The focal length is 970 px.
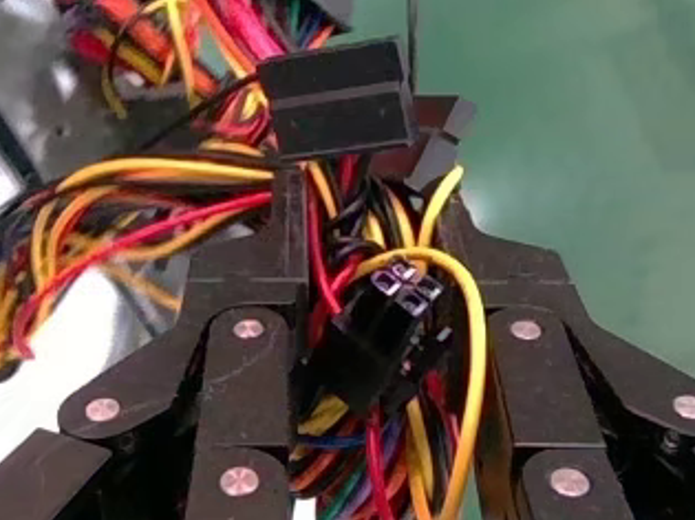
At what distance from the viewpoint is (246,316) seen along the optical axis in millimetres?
121

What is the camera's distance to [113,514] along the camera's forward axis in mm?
99

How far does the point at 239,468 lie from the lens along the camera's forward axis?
0.10 m

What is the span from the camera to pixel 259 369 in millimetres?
111

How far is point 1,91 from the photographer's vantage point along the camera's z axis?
0.669 feet

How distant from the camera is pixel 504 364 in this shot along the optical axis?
0.11m

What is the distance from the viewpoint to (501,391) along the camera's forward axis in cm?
11.0

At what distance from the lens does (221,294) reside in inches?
4.98
